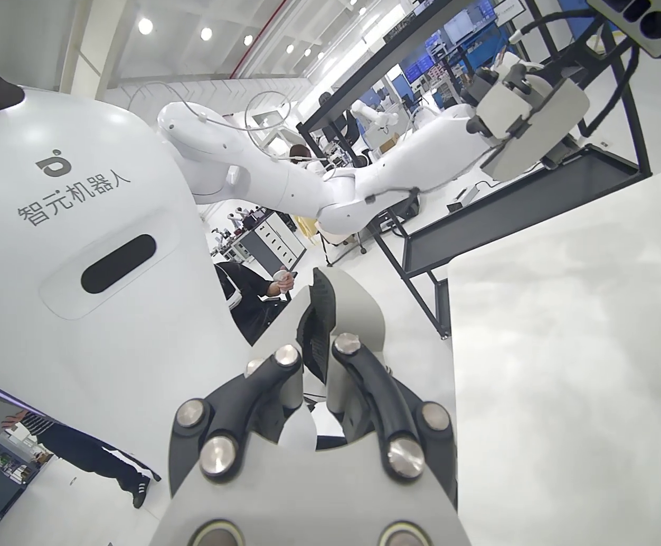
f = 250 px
### Distance of the spot at 295,256 from the lens, in mm? Format: JSON
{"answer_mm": 3047}

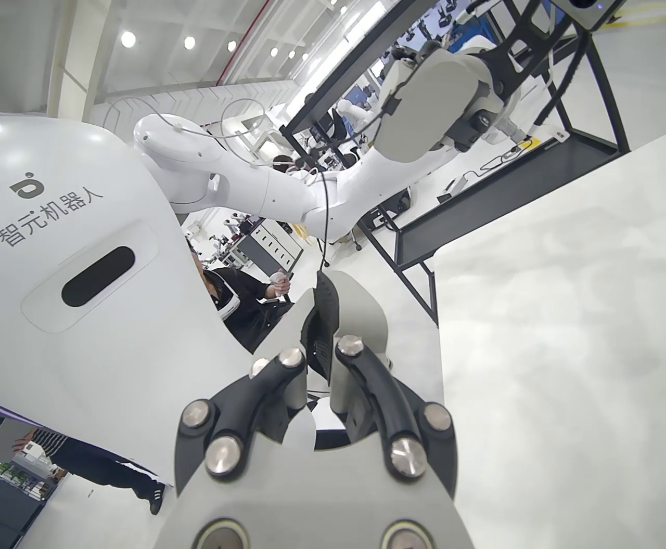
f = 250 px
### Distance of the spot at 63,326 from the lens, in mm? Format: JSON
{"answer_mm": 191}

